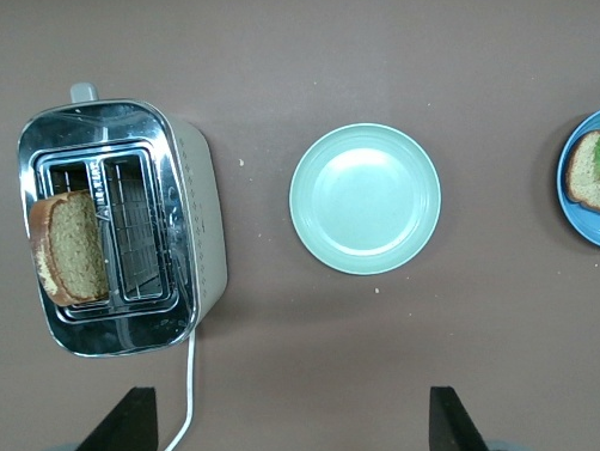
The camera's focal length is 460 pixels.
Query: Can u tell how long the slice at (69, 258) is
Result: 101 mm
Query: narrower than 28 mm, the slice at (69, 258)? Reply YES or NO.
Result: NO
Query: How far away does the slice at (69, 258) sit from the point where this was shot?
Result: 420 mm
